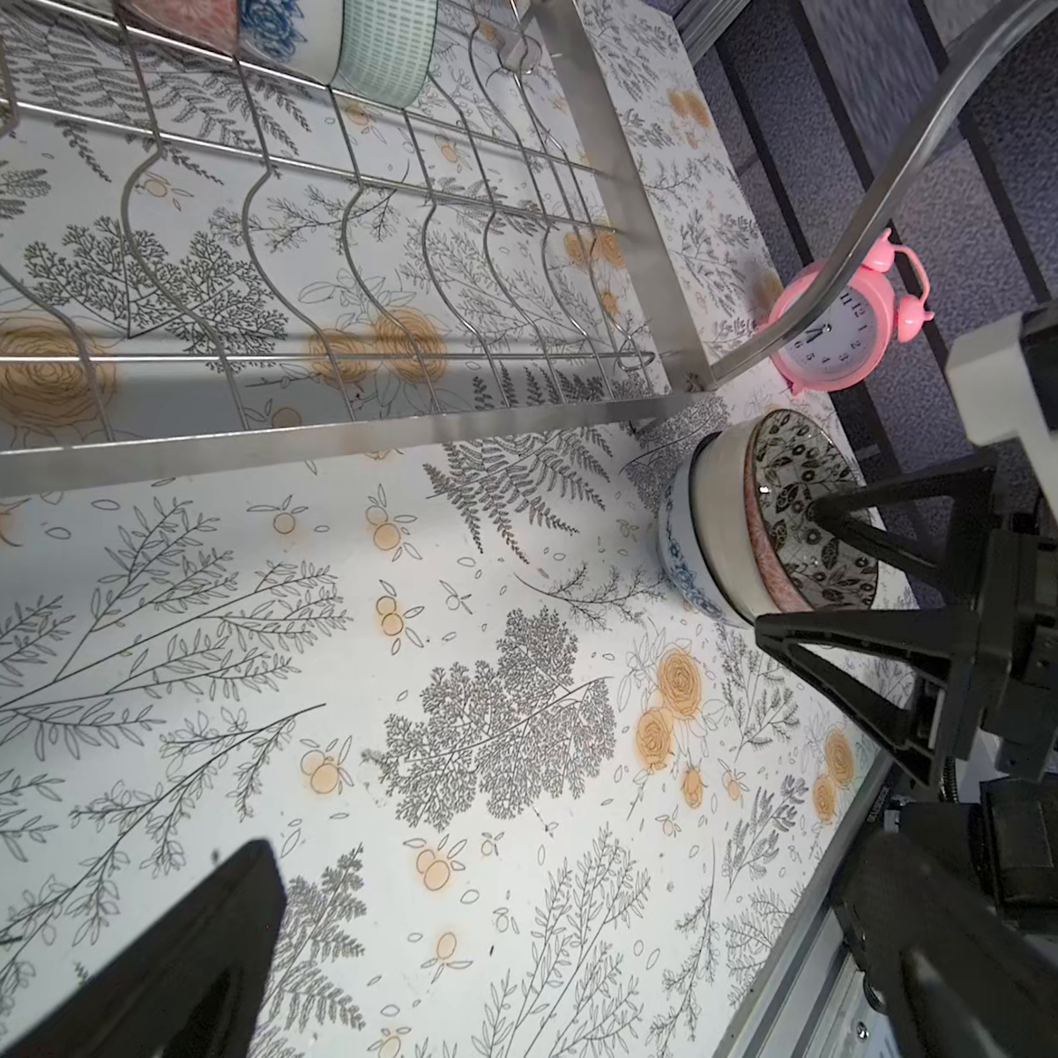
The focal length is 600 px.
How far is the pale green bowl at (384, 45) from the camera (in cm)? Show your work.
Actual size ≈ 3.5 cm
Edge pixels: (342, 46), (431, 55)
Size in pixels = √((431 - 342)² + (55 - 46)²) = 89 px
Distance = focal length · actual size / size in pixels = 600 · 3.5 / 89 = 23.6 cm
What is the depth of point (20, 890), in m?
0.17
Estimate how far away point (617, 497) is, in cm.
37.4
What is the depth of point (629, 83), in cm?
54.4
